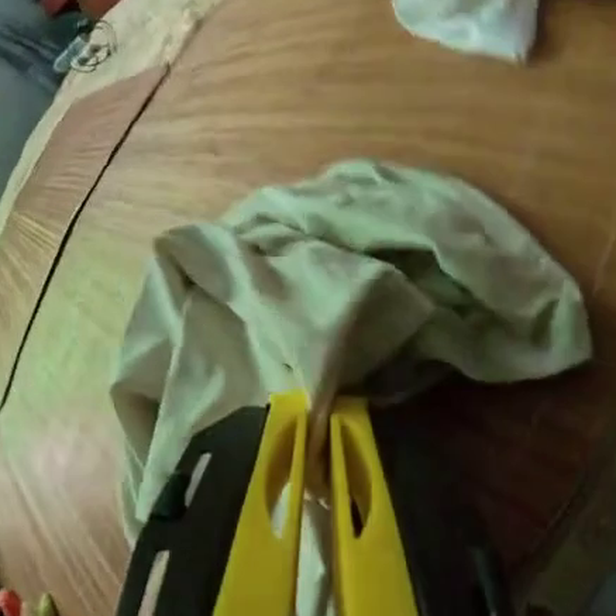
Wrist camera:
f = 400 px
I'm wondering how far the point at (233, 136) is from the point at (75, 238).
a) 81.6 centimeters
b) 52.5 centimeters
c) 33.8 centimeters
c
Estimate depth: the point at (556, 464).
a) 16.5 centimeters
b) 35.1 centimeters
a
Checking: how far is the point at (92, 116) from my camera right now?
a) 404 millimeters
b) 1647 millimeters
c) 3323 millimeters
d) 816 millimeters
d
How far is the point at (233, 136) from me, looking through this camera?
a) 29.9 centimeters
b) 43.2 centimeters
b
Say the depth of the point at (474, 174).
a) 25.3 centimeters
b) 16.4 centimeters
a
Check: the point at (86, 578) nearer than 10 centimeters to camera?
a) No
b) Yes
a
